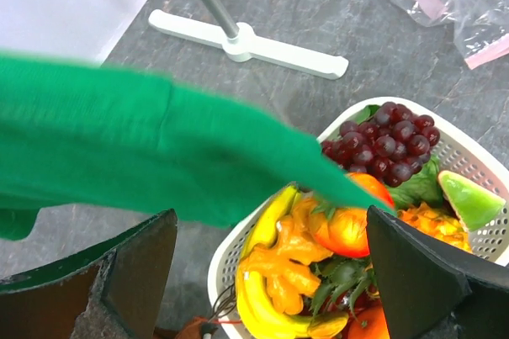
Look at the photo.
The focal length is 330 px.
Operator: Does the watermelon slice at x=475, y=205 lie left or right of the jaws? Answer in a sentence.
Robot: That's right.
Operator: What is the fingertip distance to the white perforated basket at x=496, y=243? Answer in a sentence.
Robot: I'd put it at 0.331 metres.
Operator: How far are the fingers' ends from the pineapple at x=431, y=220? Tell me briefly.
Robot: About 0.227 metres from the pineapple at x=431, y=220.
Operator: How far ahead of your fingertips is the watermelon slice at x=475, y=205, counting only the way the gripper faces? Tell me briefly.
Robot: Around 0.092 metres forward.
